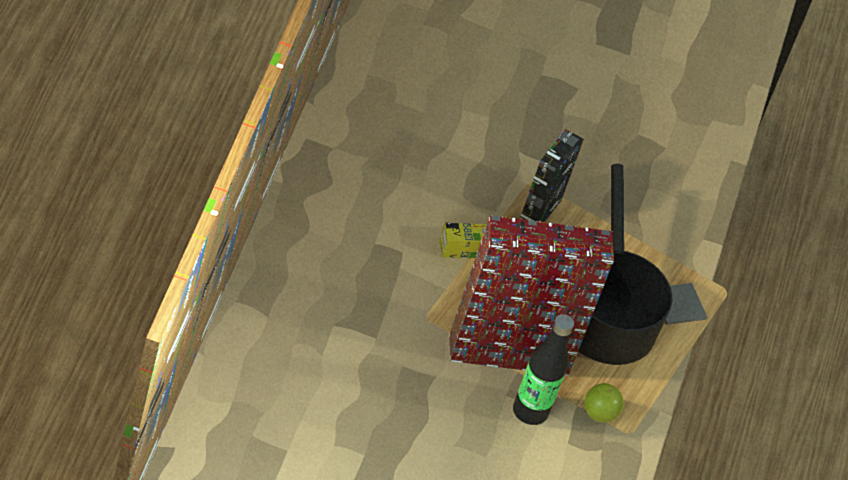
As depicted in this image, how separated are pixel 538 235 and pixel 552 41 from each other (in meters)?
0.794

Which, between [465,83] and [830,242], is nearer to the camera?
[465,83]

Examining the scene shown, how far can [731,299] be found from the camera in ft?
22.635

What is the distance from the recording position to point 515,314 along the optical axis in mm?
5319

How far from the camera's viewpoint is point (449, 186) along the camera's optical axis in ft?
18.552

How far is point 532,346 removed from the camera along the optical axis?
211.87 inches

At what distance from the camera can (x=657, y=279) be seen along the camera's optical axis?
18.083ft

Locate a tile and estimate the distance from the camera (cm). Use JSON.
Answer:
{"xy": [685, 305], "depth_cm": 558.4}

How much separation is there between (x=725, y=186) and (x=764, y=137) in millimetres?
1453

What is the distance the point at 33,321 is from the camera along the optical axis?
21.288 feet

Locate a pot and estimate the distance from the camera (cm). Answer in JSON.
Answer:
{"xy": [626, 297], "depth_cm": 557.1}

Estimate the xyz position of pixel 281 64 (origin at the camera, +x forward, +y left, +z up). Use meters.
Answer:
(5.024, 0.214, 0.264)

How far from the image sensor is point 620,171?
18.334 feet

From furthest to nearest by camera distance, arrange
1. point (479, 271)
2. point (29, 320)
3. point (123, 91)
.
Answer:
point (123, 91) > point (29, 320) > point (479, 271)

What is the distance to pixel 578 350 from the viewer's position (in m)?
5.478

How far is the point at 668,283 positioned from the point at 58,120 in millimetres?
1797

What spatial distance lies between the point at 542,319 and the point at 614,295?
27.4 centimetres

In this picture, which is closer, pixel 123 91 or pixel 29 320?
pixel 29 320

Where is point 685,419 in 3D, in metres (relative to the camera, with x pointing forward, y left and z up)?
(6.669, -0.522, -0.358)
